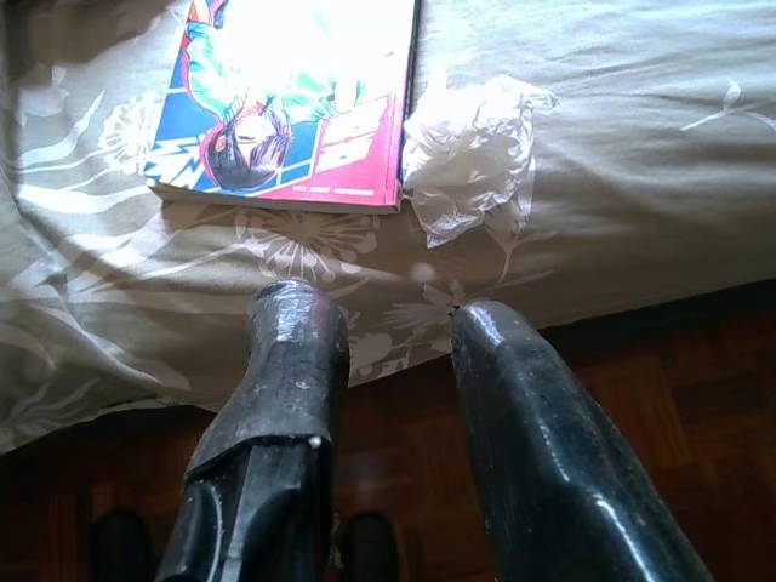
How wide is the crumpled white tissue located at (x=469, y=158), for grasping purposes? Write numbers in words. seven centimetres
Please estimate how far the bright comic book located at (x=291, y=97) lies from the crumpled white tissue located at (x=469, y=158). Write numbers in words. twelve centimetres
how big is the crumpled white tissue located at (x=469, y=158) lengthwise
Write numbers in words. eleven centimetres
